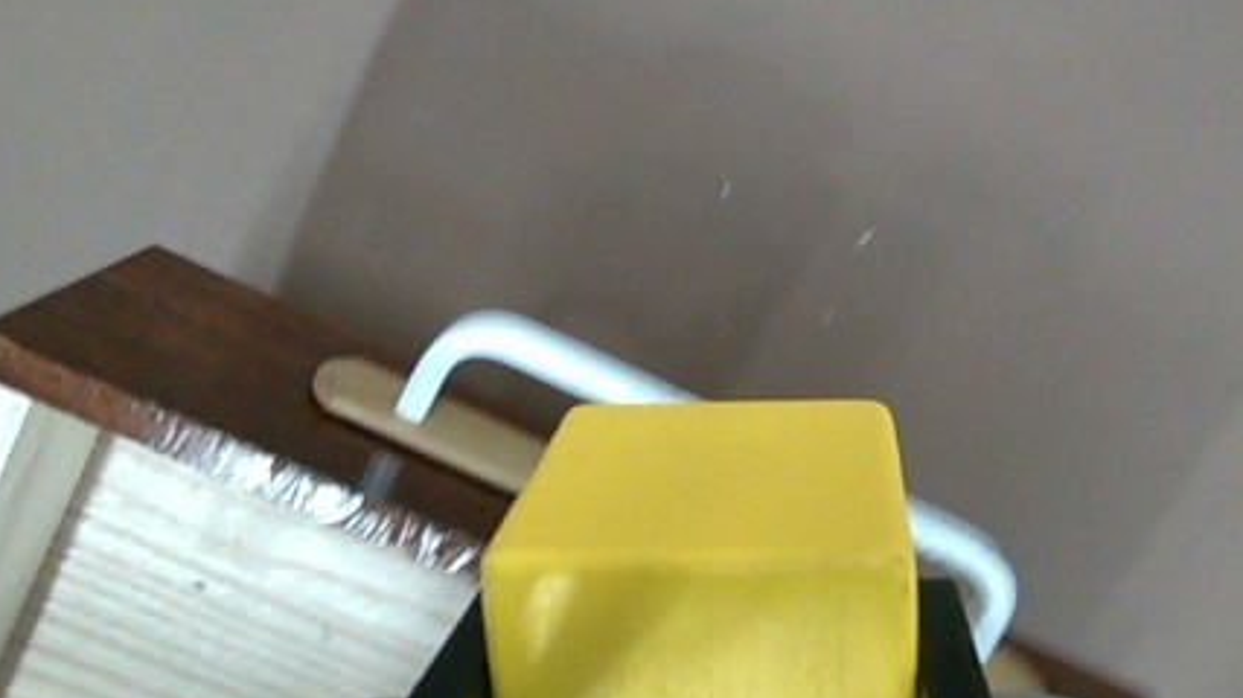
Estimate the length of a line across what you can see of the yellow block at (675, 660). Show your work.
Actual size ~ 4.8 cm
Endpoints: (490, 660), (915, 660)
Size in the image = 915 - 490 = 425 px
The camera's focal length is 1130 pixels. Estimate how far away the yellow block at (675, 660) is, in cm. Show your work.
Depth = focal length * actual size / size in the image = 1130 * 4.8 / 425 = 12.8 cm
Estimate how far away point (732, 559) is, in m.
0.125
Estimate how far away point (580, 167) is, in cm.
40.6
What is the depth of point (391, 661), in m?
0.319
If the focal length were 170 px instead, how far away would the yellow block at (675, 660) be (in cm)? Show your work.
Depth = focal length * actual size / size in the image = 170 * 4.8 / 425 = 1.9 cm
